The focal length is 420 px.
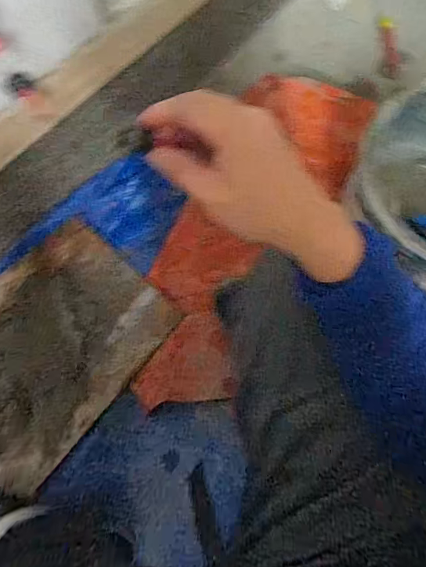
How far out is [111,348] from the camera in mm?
839

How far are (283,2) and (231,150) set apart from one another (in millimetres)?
893

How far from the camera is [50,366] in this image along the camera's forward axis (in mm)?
821

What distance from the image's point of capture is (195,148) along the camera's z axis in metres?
0.269

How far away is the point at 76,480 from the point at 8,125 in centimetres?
58.7

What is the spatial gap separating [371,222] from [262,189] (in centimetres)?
39.7

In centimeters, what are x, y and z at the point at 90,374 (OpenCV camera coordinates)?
(-21.9, 14.3, 83.0)

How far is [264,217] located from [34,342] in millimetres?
665

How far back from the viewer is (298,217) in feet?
0.916

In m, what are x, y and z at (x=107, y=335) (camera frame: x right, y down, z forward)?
(-0.196, 0.078, 0.839)

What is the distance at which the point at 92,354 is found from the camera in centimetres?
83.3

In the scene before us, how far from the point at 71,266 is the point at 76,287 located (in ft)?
0.136

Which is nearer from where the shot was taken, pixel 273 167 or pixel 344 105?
pixel 273 167

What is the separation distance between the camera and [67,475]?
810mm

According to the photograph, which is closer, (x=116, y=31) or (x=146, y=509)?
(x=116, y=31)

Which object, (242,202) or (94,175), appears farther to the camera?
(94,175)

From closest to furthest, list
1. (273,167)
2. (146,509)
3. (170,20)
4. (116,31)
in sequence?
1. (273,167)
2. (116,31)
3. (170,20)
4. (146,509)

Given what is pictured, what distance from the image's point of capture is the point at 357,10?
2.953 feet

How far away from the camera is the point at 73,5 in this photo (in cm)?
46.3

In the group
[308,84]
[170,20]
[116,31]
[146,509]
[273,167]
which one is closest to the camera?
[273,167]

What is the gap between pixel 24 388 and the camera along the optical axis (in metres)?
0.816

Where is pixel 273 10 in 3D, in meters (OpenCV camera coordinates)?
(0.151, -0.681, 0.897)

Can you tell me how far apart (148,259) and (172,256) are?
0.049 meters
